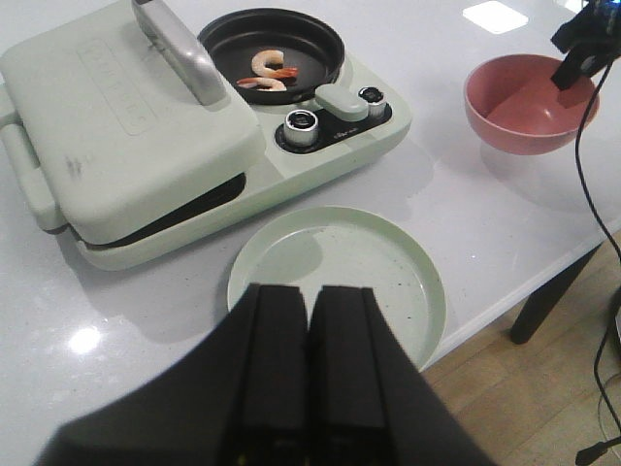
The camera depth at the spot at pixel (81, 236) is 35.8 centimetres.
The camera sees the spot at pixel (548, 37) at a depth of 72.7 centimetres.
How much farther the spot at pixel (492, 317) is than the spot at pixel (366, 377) from the camera: 34.1 centimetres.
Along the camera's viewing axis, the spot at pixel (110, 212) is 34.7 centimetres out.
